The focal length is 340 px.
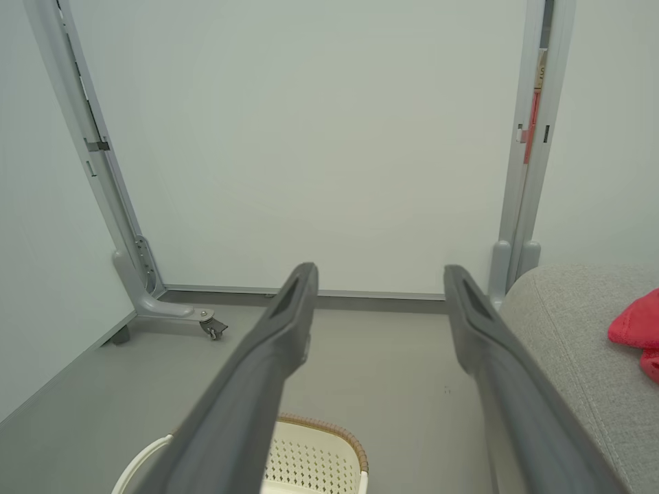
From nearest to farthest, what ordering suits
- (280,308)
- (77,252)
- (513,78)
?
(280,308) < (513,78) < (77,252)

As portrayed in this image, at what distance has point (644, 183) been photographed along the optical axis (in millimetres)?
624

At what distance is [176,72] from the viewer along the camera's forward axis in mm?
768

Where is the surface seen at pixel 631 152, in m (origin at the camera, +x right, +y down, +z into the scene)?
(0.612, -0.193, 0.609)

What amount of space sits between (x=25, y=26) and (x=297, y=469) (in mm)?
914

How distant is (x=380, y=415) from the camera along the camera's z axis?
0.647 meters

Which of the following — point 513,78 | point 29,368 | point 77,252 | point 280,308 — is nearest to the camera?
point 280,308

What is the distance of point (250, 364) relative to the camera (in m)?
0.075

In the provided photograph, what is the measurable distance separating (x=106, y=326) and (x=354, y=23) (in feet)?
2.866

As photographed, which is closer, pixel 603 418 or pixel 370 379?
pixel 603 418

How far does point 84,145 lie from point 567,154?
3.385 ft

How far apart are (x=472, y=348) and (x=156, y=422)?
806 millimetres

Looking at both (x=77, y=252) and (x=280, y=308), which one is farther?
(x=77, y=252)

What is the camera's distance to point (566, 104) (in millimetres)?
607

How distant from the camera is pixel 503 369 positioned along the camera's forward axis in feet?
0.237

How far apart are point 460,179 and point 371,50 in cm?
32.3

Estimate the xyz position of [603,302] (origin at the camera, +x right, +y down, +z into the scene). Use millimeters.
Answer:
(312, 64, 348)

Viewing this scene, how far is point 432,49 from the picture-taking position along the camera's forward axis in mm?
632

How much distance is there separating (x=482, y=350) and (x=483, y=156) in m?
0.712

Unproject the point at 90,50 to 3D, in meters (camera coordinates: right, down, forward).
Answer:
(-0.533, -0.440, 0.787)

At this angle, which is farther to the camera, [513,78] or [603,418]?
[513,78]

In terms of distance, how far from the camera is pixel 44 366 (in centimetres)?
71.6

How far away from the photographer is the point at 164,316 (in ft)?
3.001
